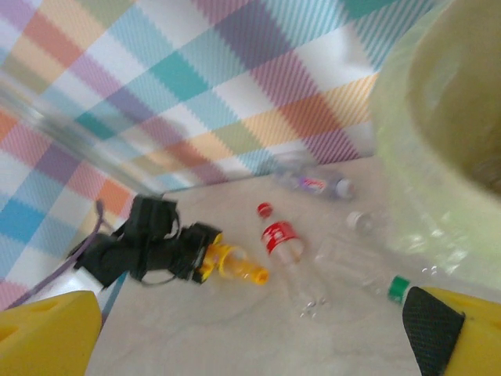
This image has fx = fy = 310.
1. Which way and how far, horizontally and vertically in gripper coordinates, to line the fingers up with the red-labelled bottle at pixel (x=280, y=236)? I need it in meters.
Right by 0.054 m, down by 0.232 m.
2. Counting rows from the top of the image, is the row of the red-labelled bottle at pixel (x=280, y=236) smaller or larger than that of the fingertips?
Smaller.
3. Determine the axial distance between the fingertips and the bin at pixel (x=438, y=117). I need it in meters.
0.183 m.
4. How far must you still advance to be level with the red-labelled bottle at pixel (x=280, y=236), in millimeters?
367 mm.
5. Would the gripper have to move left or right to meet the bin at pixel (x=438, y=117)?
Right.
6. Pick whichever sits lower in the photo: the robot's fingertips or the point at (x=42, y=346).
The point at (x=42, y=346).
